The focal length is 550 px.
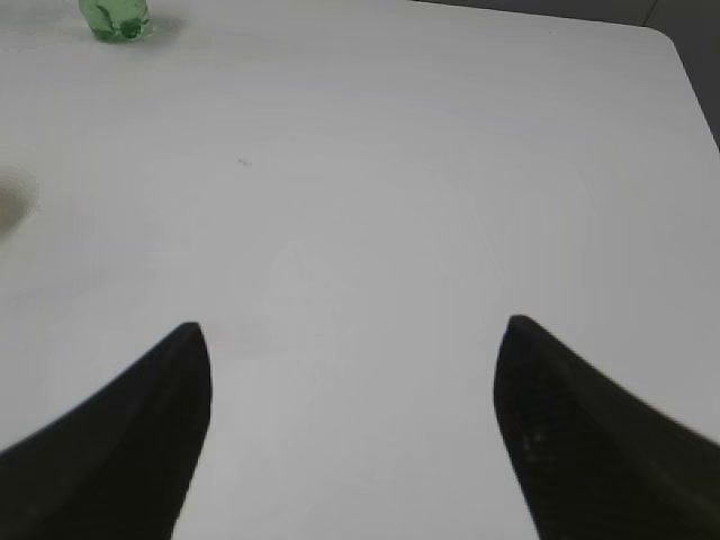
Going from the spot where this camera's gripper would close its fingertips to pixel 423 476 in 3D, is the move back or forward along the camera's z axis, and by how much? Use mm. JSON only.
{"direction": "forward", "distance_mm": 184}

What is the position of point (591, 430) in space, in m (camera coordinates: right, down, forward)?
(0.033, 0.026, 0.081)

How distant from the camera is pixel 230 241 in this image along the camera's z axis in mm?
399

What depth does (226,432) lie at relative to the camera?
31.5 centimetres

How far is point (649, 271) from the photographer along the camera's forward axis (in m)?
0.400

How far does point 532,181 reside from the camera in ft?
1.481

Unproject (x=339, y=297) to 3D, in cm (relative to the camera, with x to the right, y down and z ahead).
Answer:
(-1.6, 3.3, 37.4)

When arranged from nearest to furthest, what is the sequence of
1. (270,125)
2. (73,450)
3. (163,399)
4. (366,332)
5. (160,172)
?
1. (73,450)
2. (163,399)
3. (366,332)
4. (160,172)
5. (270,125)

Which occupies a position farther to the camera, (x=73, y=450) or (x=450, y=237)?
(x=450, y=237)

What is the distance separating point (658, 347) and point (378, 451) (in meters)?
0.197

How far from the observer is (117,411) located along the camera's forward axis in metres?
0.083

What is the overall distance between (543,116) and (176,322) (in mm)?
363

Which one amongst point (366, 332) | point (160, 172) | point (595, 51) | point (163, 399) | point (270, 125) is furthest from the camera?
point (595, 51)

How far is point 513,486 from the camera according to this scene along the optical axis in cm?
30.5

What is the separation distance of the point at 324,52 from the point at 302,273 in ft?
0.892

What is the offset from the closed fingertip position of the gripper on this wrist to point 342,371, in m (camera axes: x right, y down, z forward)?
(-0.011, 0.050, 0.220)

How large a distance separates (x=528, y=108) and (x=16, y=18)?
1.701ft

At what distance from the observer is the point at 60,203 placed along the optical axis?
0.414m

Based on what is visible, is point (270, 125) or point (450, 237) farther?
point (270, 125)

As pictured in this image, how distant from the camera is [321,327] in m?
0.359

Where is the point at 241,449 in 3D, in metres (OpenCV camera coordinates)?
(-0.067, 0.112, 0.310)

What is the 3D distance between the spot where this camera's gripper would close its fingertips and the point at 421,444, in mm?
216

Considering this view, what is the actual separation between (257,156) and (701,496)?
16.79 inches

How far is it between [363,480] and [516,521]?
83 millimetres

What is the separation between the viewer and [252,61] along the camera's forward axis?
537 millimetres

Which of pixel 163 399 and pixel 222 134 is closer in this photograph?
pixel 163 399

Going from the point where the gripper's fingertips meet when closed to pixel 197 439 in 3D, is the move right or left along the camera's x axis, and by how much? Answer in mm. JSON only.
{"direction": "left", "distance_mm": 32}
